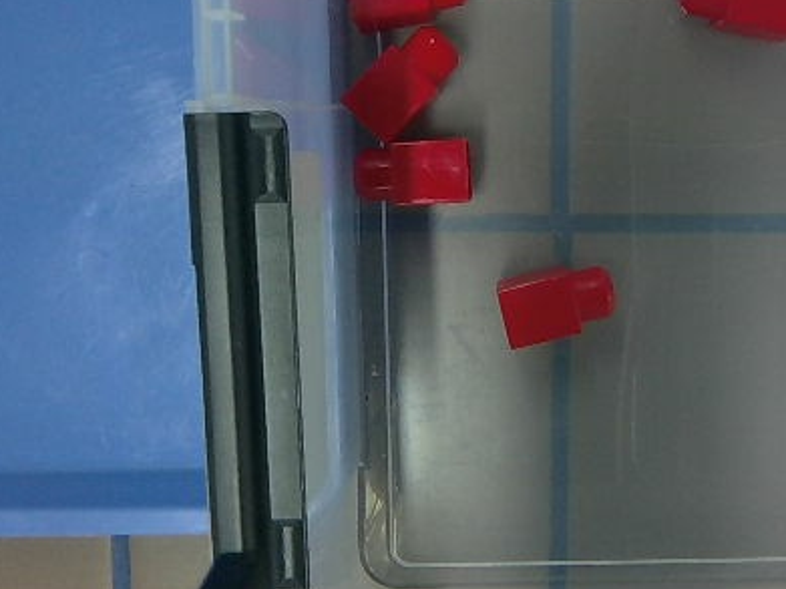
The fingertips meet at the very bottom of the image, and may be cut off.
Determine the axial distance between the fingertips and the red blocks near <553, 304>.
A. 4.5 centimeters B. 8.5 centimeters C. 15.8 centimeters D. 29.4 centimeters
D
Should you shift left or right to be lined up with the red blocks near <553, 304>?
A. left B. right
B
